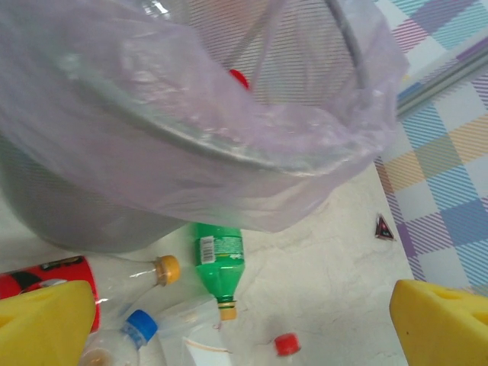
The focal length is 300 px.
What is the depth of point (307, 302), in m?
0.470
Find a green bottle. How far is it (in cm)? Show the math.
Location: (219, 243)
Edge pixels: (198, 272), (243, 269)
Size in the image = sqrt((243 - 198)^2 + (272 - 269)^2) = 45 px
Physical size: about 5.4 cm
Distance from the camera = focal length * physical size / size in the image = 300 * 5.4 / 45 = 36.0 cm
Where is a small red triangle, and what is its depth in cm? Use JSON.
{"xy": [383, 232], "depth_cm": 67.3}
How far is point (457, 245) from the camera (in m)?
0.687
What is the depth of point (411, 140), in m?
0.801
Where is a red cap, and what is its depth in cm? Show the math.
Location: (287, 345)
Edge pixels: (276, 348), (298, 341)
Size in the image = sqrt((298 - 276)^2 + (348 - 341)^2) = 23 px
Physical size: about 3.0 cm
Distance from the camera = focal length * physical size / size in the image = 300 * 3.0 / 23 = 39.1 cm
